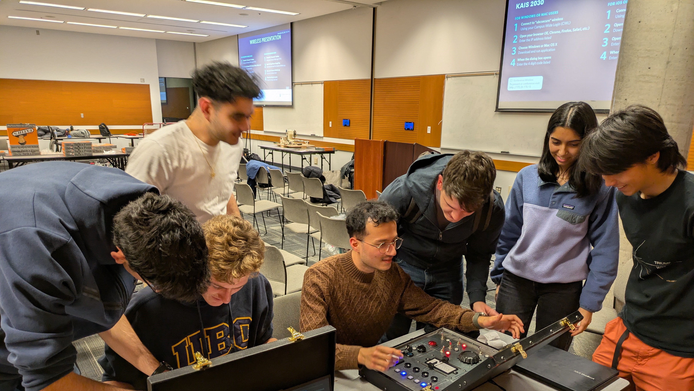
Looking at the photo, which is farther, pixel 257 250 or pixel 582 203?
pixel 582 203

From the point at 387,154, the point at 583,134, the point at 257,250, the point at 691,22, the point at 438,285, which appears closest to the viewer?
the point at 257,250

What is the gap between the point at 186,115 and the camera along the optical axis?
12645mm

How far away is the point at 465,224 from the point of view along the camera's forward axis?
1.58 meters

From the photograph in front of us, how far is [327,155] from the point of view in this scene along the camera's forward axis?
856 cm

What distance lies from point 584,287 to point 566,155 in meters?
0.53

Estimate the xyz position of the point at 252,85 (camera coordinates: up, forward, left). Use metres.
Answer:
(0.42, 1.49, 0.36)

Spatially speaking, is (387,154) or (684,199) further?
(387,154)

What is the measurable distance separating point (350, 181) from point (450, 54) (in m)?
2.51

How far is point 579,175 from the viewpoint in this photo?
4.78 ft

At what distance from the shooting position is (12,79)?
9.82 metres

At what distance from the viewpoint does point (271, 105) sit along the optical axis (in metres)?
9.73

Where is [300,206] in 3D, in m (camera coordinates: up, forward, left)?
(-0.10, 3.64, 0.43)

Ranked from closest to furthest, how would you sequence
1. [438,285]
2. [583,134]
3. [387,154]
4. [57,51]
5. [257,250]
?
1. [257,250]
2. [583,134]
3. [438,285]
4. [387,154]
5. [57,51]

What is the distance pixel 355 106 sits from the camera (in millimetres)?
7664

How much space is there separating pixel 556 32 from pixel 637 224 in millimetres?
4315

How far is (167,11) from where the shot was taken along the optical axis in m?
7.75

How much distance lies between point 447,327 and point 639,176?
83 centimetres

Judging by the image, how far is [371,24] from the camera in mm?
7133

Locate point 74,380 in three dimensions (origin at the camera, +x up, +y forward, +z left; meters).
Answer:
(-0.39, 0.82, 0.57)

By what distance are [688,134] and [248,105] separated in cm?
257

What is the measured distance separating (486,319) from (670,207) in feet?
2.26
